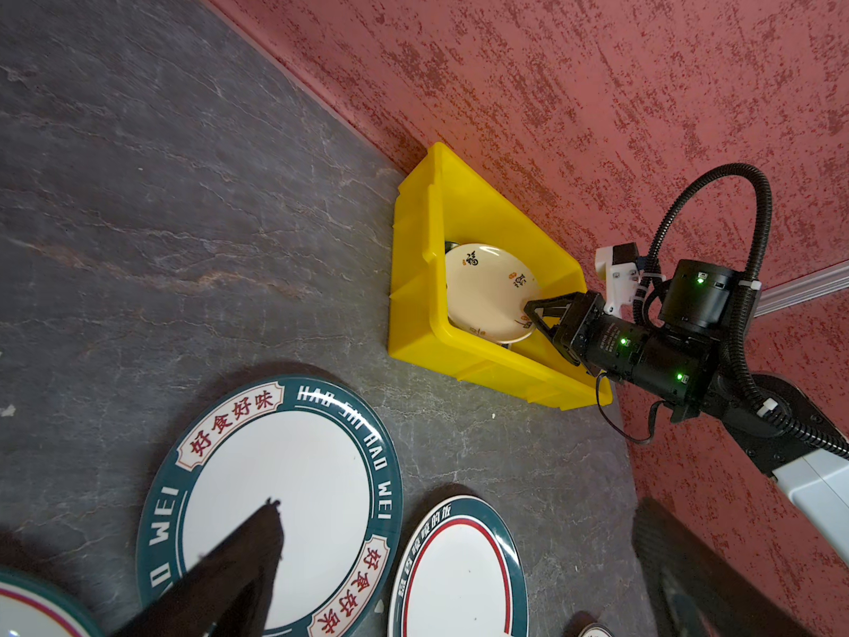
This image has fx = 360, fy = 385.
### Operator here: in the gripper camera, should I jog up or down to aim at the teal-banded plate at x=45, y=612? Use a full sentence.
To point straight at the teal-banded plate at x=45, y=612, the robot's hand shifts in its camera picture down.

### Along the gripper's pointing direction, how far is the fingertip plane from the teal-banded plate at x=45, y=612? Use a full sentence.
In the pointing direction, the distance still to close between the jaws and the teal-banded plate at x=45, y=612 is 27 mm.

### What's the along-axis gap between the gripper tips and the hao shi hao wei plate at x=290, y=441? Use a full sentence.
The gripper's remaining advance to be level with the hao shi hao wei plate at x=290, y=441 is 147 mm.

### Would you say the teal-banded plate at x=45, y=612 is left or right of the gripper? Use a full sentence.
Relative to my fingers, the teal-banded plate at x=45, y=612 is on my left.

### Where is the hao shi hao wei plate at x=290, y=441 left-right relative to the gripper fingers, and how far? Use a full sentence.
In the left-right direction, the hao shi hao wei plate at x=290, y=441 is displaced from the claw by 132 mm left.

